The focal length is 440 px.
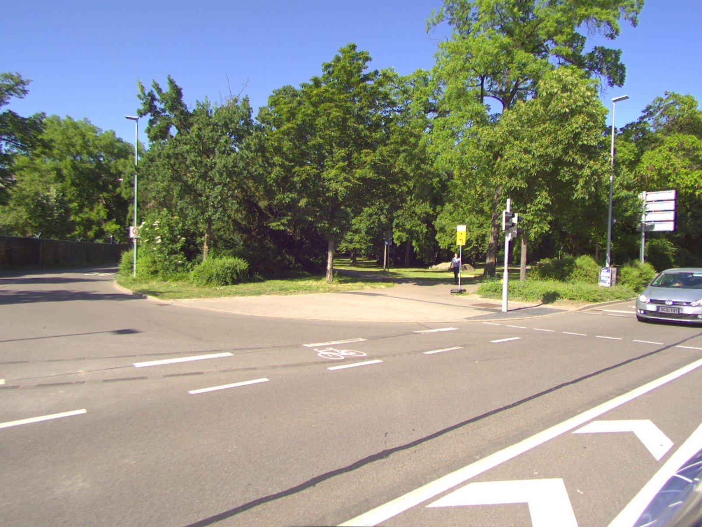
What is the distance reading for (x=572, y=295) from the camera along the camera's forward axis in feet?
55.3

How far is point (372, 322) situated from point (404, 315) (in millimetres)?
1502

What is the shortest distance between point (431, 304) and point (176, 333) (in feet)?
28.9

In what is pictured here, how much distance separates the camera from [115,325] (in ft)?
30.5

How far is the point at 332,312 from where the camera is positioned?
40.7ft

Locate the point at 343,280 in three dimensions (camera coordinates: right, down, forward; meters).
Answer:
(-0.47, 0.91, 24.66)

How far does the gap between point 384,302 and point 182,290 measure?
8512 mm

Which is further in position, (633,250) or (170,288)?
(633,250)

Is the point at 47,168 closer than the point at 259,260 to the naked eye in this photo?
No

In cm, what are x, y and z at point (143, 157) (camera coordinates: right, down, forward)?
(-966, -473, 1987)

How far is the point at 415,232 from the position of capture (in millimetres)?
50977

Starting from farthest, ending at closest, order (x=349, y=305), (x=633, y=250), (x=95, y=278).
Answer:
1. (x=633, y=250)
2. (x=95, y=278)
3. (x=349, y=305)

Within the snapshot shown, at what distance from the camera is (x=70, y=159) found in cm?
5195

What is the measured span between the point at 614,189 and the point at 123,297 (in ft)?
79.1

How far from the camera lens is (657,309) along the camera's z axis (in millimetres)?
11711

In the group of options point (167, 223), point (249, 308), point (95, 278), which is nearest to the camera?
point (249, 308)

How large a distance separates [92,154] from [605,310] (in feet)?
193

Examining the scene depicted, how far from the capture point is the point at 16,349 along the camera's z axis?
266 inches

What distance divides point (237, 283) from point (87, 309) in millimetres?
8752

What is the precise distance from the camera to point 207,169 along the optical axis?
22.8 metres

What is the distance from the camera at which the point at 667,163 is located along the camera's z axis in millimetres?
25748

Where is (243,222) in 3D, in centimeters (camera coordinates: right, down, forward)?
(-681, -246, 2722)

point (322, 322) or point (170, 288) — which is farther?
point (170, 288)
